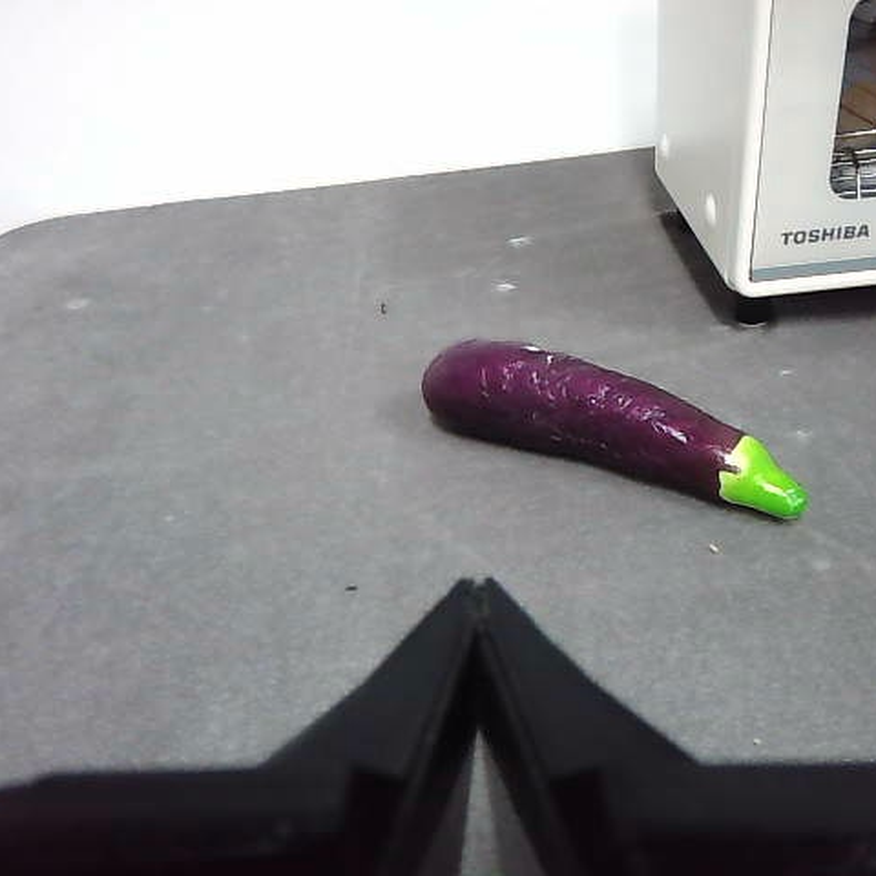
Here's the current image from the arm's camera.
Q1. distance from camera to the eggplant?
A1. about 331 mm

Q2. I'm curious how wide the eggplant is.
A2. about 39 mm

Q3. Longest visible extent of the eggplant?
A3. about 157 mm

